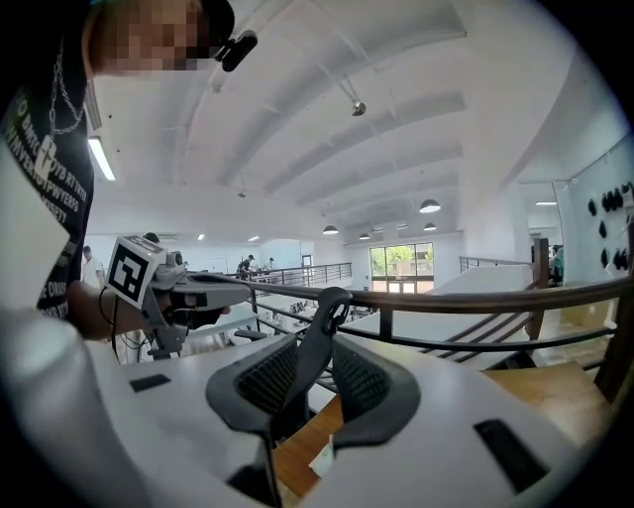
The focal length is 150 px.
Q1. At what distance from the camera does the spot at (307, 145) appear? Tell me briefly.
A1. Depth: 9.2 ft.

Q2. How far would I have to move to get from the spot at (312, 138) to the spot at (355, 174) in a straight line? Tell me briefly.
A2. Around 6.0 ft.

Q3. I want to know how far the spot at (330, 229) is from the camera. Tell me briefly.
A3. That's 15.8 ft.

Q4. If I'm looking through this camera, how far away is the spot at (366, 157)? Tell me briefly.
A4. About 10.5 ft.

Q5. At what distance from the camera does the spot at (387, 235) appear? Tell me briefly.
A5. That's 19.4 ft.

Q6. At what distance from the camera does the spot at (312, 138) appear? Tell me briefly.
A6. It's about 8.6 ft away.

